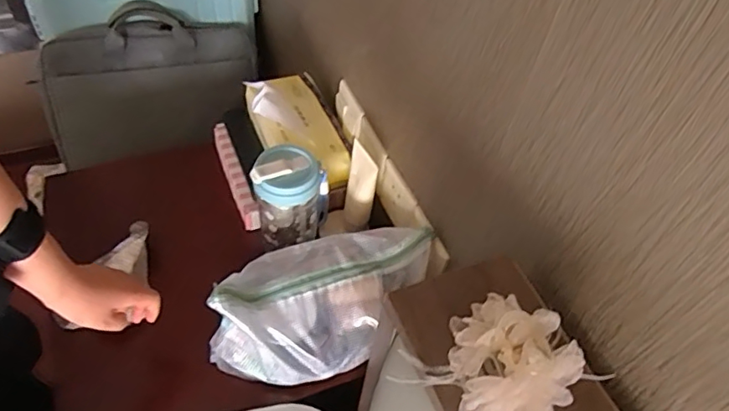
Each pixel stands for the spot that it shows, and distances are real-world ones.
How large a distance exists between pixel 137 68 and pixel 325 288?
0.69m

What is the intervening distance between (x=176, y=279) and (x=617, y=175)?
0.62 meters

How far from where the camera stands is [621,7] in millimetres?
340

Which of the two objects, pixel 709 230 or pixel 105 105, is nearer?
pixel 709 230

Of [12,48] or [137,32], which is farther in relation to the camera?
[12,48]

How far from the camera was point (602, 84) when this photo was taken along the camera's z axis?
0.37 metres

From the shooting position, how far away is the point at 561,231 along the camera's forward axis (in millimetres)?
444

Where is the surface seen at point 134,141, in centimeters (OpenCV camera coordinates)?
(-46.1, -12.8, 108.4)

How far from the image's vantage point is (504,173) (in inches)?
19.42

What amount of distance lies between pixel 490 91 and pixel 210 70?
0.78 meters

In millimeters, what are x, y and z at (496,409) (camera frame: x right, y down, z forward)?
(90, 139, 369)

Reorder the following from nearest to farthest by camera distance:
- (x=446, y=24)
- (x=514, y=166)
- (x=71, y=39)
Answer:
(x=514, y=166), (x=446, y=24), (x=71, y=39)

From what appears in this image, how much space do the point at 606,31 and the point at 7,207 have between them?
1.538 feet

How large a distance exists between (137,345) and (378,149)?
40.9 centimetres

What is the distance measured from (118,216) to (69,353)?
215 mm

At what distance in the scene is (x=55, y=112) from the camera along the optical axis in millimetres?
1044

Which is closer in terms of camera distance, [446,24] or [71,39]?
[446,24]

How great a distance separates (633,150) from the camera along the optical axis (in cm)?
35.1

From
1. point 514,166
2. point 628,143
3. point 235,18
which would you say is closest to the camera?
point 628,143

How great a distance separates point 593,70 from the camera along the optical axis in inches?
14.58

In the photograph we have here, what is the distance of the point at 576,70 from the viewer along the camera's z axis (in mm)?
385

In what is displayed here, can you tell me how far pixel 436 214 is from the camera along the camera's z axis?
0.65 meters

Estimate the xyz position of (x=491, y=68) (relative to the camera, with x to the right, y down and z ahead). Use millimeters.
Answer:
(112, -120, 475)
